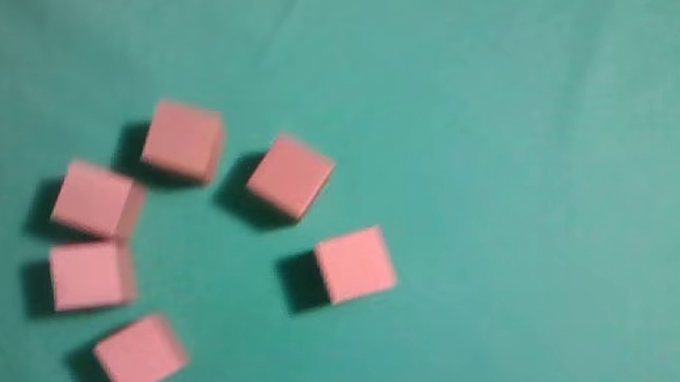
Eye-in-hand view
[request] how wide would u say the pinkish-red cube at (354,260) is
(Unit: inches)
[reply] approx. 1.3 in
